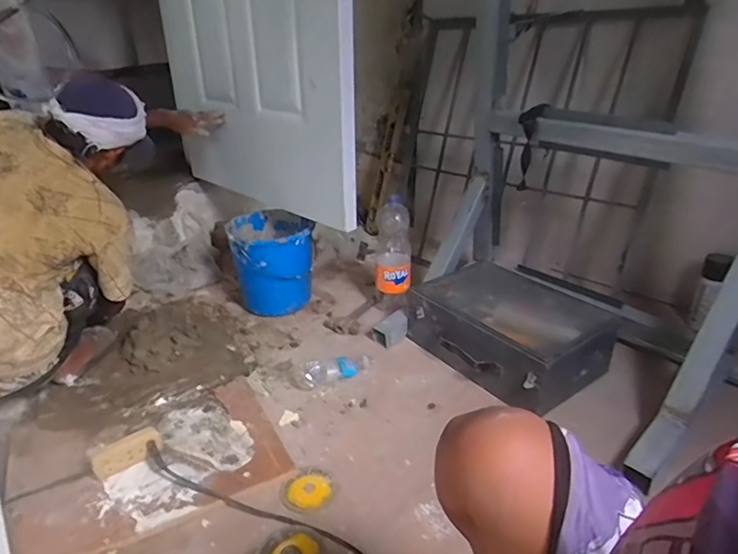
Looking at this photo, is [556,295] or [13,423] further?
[556,295]

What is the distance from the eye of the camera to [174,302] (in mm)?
1514

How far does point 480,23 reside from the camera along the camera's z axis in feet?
4.051

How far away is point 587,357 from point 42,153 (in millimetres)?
1279

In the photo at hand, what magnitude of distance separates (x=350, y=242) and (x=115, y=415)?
3.449 ft

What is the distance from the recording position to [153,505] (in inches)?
33.41

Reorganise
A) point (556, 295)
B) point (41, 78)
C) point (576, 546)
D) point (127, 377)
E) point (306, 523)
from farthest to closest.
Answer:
point (41, 78) > point (556, 295) > point (127, 377) > point (306, 523) > point (576, 546)

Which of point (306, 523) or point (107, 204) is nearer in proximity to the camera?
point (306, 523)

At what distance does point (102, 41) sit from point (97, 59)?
0.084 metres

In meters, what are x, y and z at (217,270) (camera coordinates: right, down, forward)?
(-0.521, -0.023, 1.683)

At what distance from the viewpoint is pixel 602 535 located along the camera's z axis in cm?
38.2

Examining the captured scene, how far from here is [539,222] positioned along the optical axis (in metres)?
1.632

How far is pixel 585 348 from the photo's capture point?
44.03 inches

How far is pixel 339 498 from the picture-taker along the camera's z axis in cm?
88.8

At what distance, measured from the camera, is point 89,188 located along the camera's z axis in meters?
1.068

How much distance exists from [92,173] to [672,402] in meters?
1.346

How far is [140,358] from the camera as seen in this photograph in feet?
3.939

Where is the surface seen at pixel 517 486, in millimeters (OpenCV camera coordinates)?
(118, 166, 395)

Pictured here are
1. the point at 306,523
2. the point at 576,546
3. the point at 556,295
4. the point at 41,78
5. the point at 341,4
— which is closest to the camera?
the point at 576,546

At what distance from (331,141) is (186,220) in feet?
2.660

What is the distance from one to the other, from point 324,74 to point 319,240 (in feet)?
2.724

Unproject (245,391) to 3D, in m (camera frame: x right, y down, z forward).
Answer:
(-0.285, 0.264, 1.131)
